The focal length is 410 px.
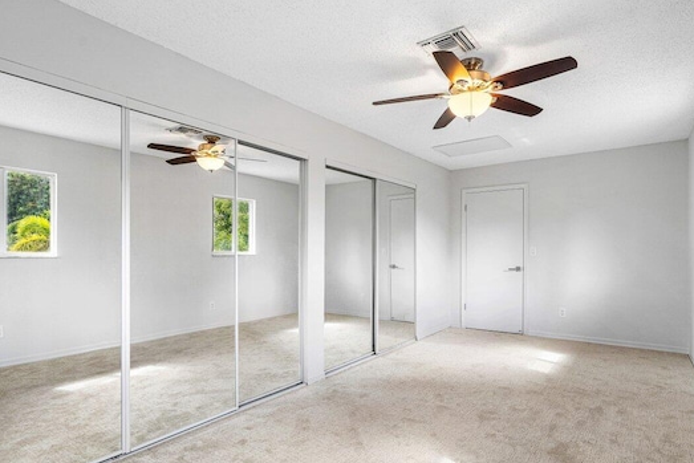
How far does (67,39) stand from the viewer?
2.29 m

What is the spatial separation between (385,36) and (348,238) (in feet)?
7.58

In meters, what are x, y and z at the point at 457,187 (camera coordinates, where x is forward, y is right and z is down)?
(6.48, 1.75, -0.68)

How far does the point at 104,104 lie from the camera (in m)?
2.47

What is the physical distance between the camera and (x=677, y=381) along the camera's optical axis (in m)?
3.70

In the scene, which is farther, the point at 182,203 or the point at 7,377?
the point at 182,203

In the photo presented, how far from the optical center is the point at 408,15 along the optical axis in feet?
7.66

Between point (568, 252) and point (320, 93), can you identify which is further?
point (568, 252)

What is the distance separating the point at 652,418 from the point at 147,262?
3721 mm

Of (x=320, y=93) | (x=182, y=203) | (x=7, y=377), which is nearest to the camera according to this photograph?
(x=7, y=377)

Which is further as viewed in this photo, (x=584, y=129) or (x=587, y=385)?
(x=584, y=129)

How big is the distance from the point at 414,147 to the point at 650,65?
2652 mm

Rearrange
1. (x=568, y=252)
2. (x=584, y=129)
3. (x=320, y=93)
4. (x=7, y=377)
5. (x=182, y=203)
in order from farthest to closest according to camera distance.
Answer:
1. (x=568, y=252)
2. (x=584, y=129)
3. (x=320, y=93)
4. (x=182, y=203)
5. (x=7, y=377)

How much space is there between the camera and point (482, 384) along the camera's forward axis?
3688mm

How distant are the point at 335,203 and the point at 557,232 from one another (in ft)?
10.9

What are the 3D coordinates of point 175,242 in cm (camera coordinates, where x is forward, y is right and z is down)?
(291, -119, 8)

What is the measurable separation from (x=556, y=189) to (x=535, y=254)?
3.08ft

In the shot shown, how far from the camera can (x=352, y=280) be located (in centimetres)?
457

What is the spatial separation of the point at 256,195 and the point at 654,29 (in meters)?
2.91

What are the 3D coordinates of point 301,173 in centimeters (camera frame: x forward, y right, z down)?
(386, -41, -53)

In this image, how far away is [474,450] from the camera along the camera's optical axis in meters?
2.47

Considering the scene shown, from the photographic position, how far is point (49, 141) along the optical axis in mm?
2350

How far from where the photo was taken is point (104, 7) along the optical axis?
2311mm
